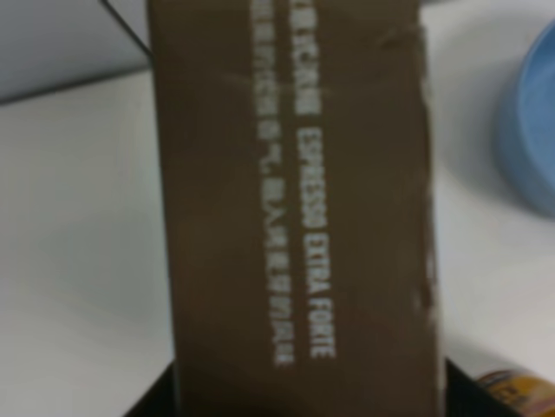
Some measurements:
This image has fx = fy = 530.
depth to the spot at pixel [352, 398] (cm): 7.5
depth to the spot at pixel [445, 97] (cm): 27.7
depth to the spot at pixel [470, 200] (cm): 26.5
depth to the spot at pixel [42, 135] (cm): 28.5
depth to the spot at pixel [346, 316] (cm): 7.4
